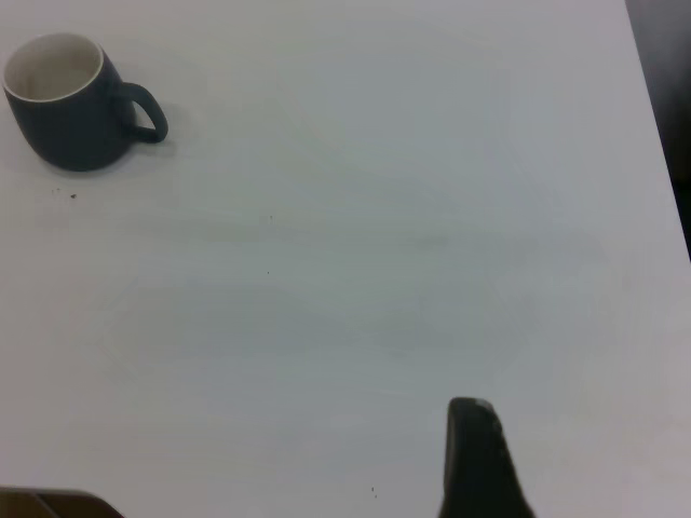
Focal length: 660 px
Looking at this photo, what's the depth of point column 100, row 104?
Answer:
53.7 cm.
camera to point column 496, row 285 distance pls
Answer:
52.5 cm.
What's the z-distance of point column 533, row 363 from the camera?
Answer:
49.1 cm.
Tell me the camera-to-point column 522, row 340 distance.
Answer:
50.0 cm.
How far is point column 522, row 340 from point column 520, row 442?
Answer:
7.8 cm.
